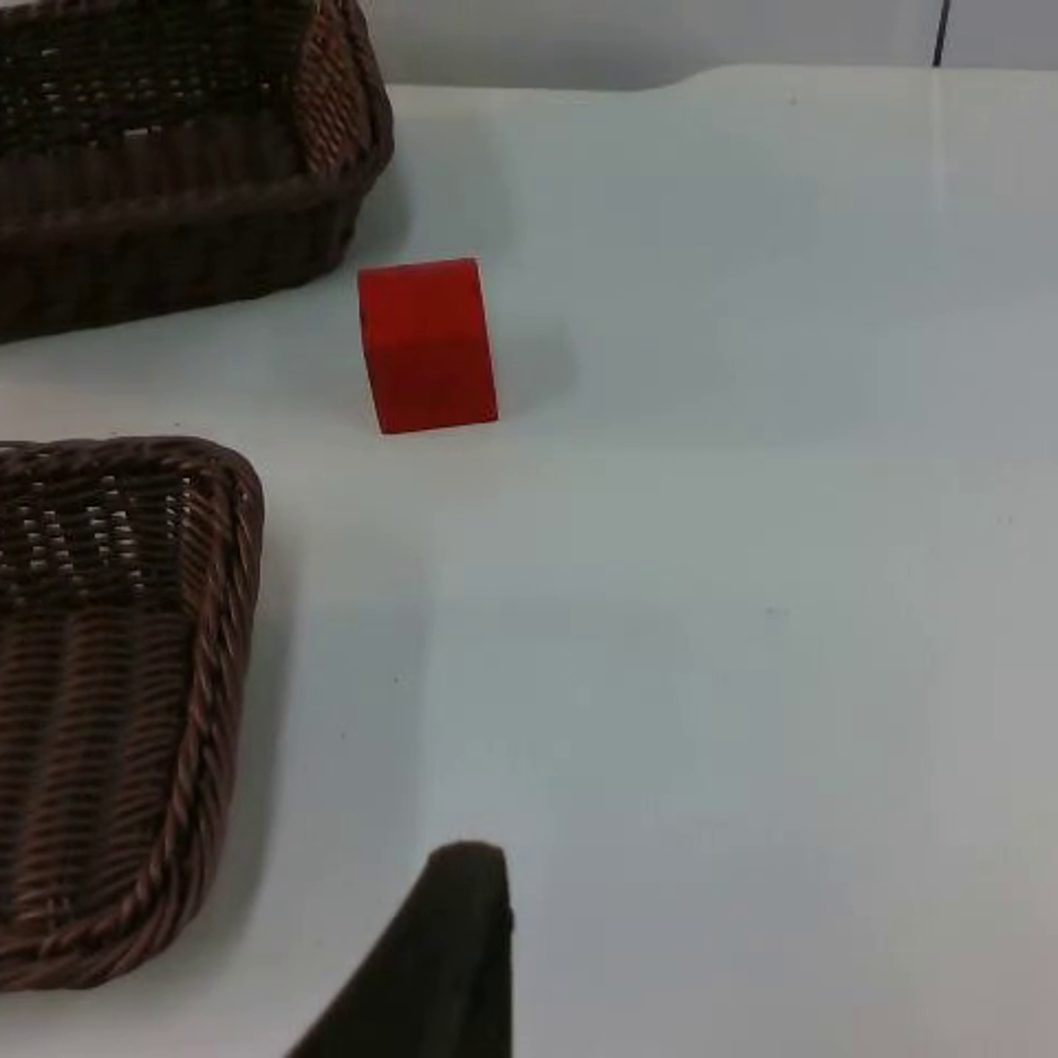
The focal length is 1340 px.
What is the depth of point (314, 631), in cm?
49.2
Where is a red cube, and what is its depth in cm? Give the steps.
Position in the image: (422, 309)
Endpoints: (416, 265), (437, 425)
Size in pixels = √((437 - 416)² + (425 - 265)²) = 161 px
Real size ≈ 6.5 cm
Depth = focal length · real size / size in pixels = 1340 · 6.5 / 161 = 54.1 cm
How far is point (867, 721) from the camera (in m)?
0.455
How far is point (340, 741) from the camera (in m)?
0.461
